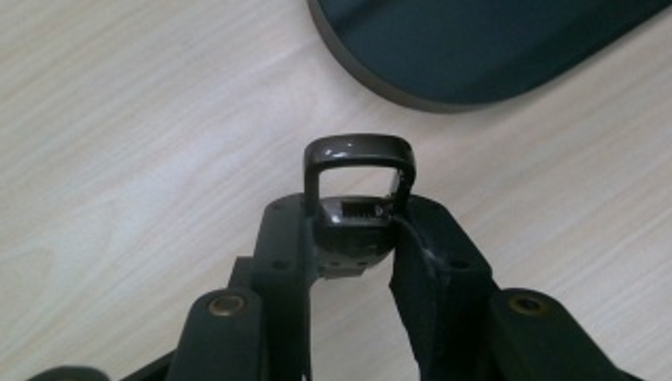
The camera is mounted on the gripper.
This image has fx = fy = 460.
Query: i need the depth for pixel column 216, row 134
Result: 23.5 centimetres
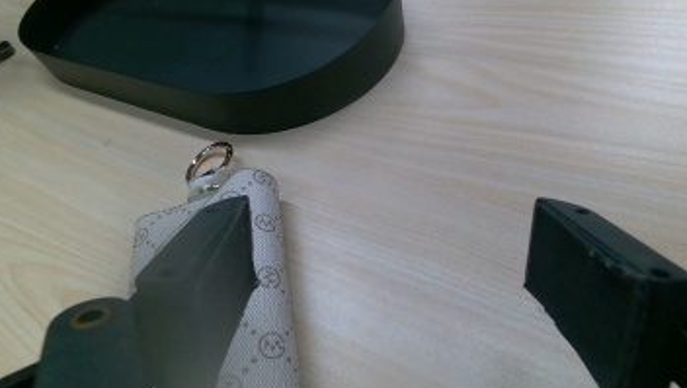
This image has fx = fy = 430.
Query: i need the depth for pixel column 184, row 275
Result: 6.7 centimetres
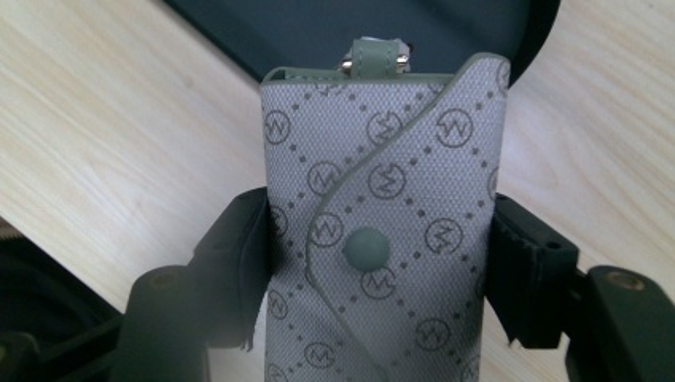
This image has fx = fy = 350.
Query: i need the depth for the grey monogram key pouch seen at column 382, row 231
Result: 7.8 centimetres
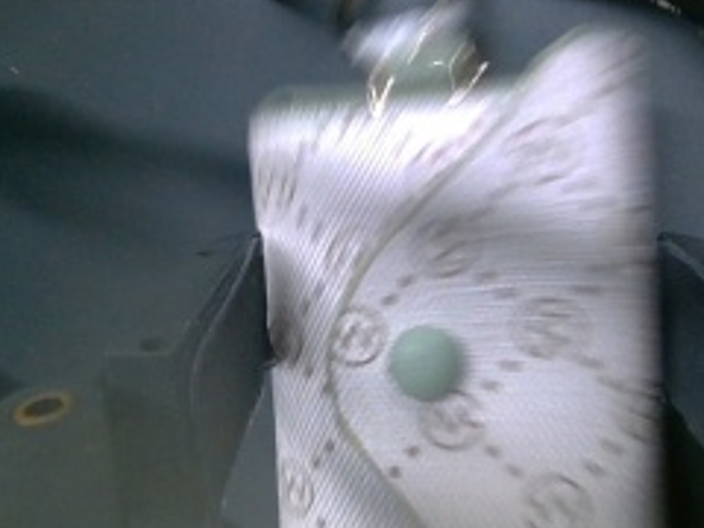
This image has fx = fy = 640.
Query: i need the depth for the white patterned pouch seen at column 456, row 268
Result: 8.2 centimetres
